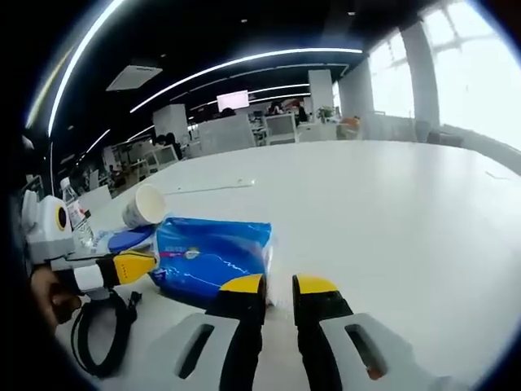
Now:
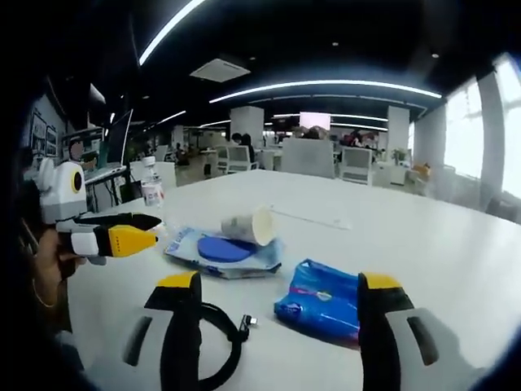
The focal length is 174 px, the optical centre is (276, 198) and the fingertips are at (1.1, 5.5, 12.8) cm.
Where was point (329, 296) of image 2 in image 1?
[197, 252]
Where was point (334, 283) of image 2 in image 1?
[198, 235]
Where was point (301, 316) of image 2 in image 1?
[166, 280]
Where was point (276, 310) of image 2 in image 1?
[153, 281]
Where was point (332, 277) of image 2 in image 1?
[194, 229]
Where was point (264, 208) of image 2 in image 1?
[149, 186]
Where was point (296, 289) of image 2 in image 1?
[167, 253]
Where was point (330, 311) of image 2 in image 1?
[195, 269]
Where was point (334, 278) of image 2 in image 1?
[197, 229]
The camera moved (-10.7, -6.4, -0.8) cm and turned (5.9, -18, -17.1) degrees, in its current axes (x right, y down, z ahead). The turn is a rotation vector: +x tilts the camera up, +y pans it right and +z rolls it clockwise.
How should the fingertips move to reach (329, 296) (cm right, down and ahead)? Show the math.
Match in image 1: (197, 252)
Lens distortion: too large to triangulate
Estimated depth ≈ 17.6 cm
Right of the camera ≈ 6.3 cm
Down from the camera ≈ 11.6 cm
From the fingertips = (right, down, depth) − fingertips = (6.3, 11.6, 17.6) − (1.1, 5.5, 12.8) = (5.2, 6.1, 4.8) cm
Is that point where the fingertips would close? no
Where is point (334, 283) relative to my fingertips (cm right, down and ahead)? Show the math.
Match in image 1: (198, 235)
Lens distortion: too large to triangulate
Estimated depth ≈ 18.2 cm
Right of the camera ≈ 6.9 cm
Down from the camera ≈ 10.1 cm
From the fingertips = (right, down, depth) − fingertips = (6.9, 10.1, 18.2) − (1.1, 5.5, 12.8) = (5.8, 4.6, 5.4) cm
Is that point where the fingertips would close? no
